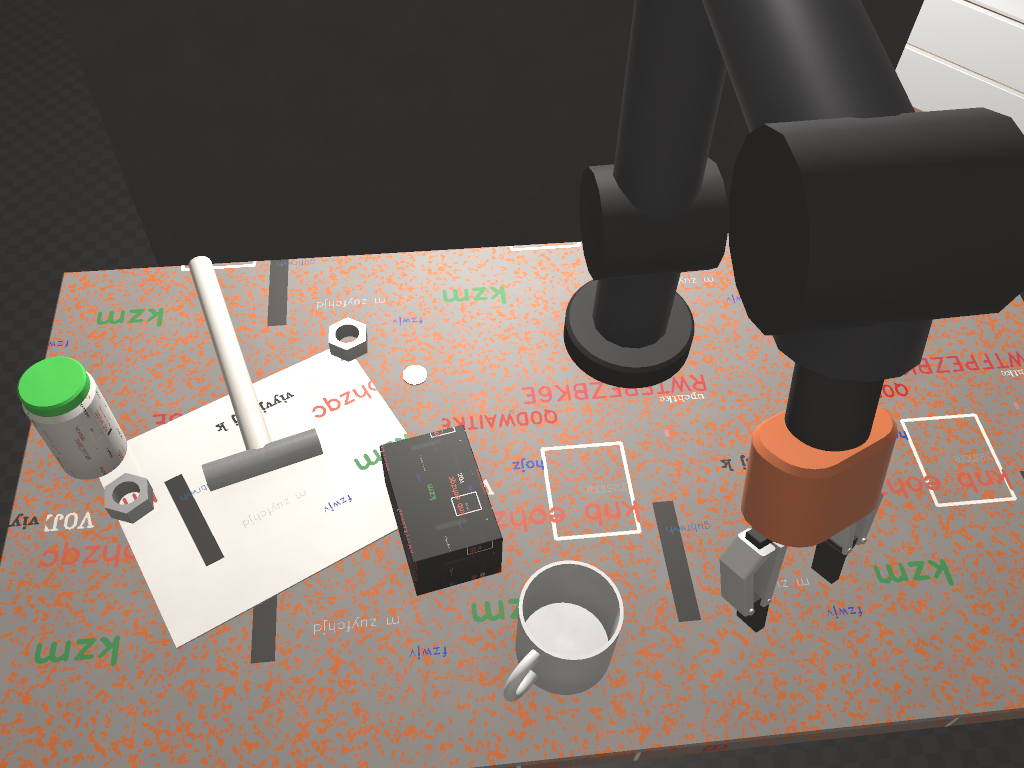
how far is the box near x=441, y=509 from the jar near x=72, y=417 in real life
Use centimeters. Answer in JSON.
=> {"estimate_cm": 33.3}
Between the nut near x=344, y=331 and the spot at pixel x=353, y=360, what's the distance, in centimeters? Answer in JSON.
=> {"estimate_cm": 3.5}
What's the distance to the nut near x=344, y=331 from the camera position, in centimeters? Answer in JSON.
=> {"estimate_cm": 102.0}
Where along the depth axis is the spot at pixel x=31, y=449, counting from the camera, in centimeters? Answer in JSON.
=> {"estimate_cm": 93.7}
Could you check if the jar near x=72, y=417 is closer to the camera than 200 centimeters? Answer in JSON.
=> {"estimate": true}
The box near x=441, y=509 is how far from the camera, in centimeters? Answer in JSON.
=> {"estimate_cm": 83.2}
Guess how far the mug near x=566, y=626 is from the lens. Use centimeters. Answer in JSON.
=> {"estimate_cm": 84.3}
